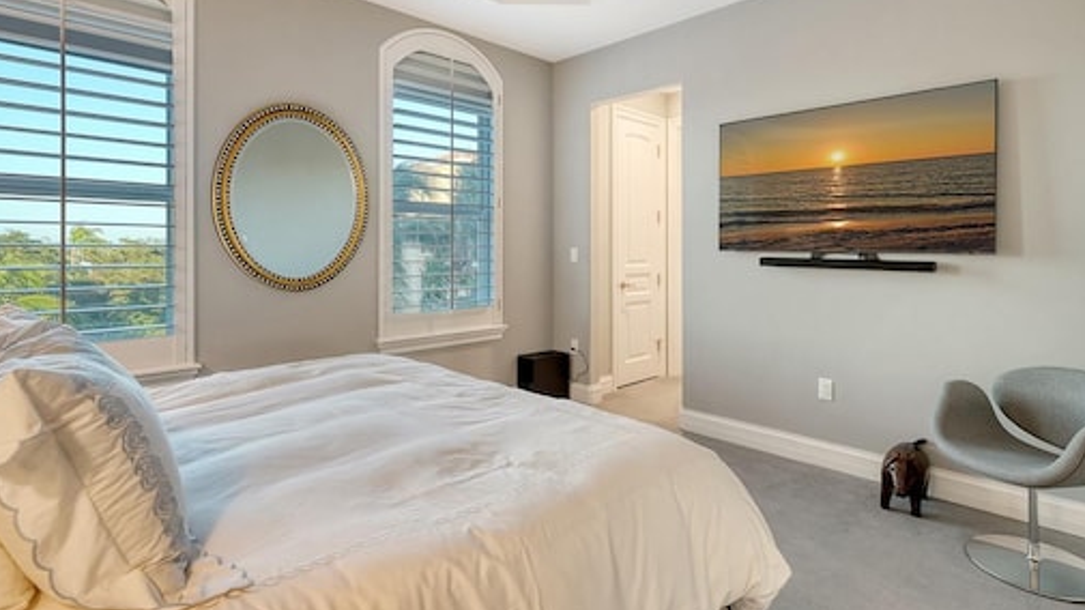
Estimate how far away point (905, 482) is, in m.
2.627
